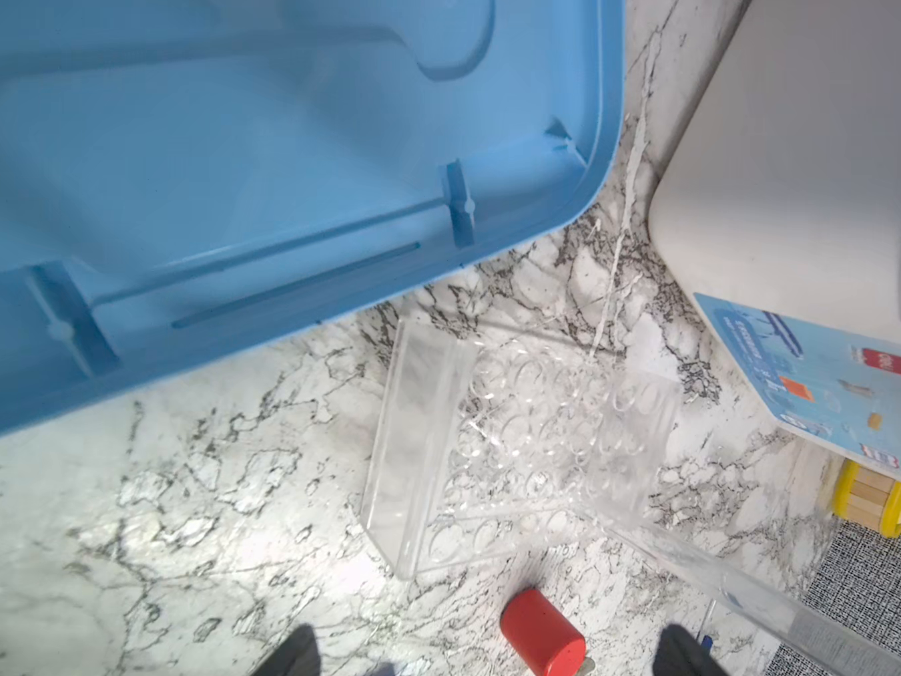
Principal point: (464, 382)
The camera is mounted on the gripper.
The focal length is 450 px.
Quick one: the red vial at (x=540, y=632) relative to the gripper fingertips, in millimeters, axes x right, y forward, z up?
[29, 130, -59]
